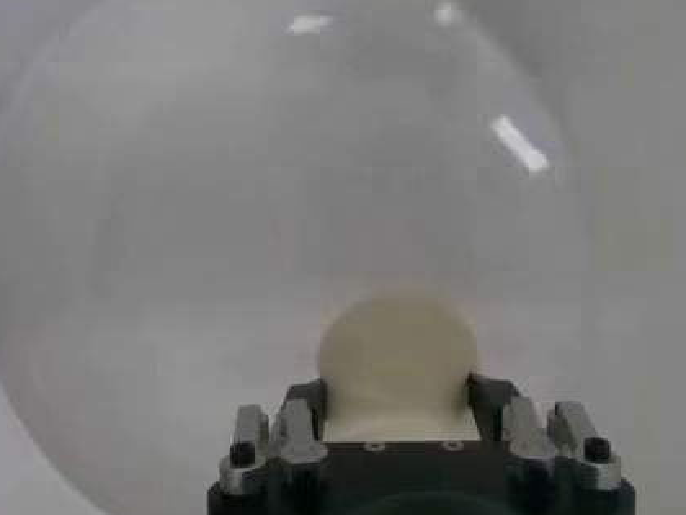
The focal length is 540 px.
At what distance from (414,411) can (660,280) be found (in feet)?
0.754

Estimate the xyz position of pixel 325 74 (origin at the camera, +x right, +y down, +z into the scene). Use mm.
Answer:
(-8, -95, 282)

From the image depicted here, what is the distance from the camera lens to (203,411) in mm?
279

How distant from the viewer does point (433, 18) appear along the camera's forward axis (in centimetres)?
28.1

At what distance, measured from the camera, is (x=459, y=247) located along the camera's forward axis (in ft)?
1.006

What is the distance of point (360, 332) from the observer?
22.7 centimetres

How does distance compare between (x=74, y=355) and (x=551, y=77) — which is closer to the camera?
(x=74, y=355)

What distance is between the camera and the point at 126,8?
250 millimetres

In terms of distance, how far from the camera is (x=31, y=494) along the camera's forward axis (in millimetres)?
267

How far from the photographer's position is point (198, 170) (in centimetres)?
27.3

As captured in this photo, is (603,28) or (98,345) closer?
(98,345)

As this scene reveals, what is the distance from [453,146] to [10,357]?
0.796ft

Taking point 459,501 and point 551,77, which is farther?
point 551,77

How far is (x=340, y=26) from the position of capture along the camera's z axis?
277 millimetres

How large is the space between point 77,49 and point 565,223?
0.267m

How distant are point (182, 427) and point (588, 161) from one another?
0.931 ft

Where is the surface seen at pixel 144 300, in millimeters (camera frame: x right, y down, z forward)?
(-96, 21, 269)
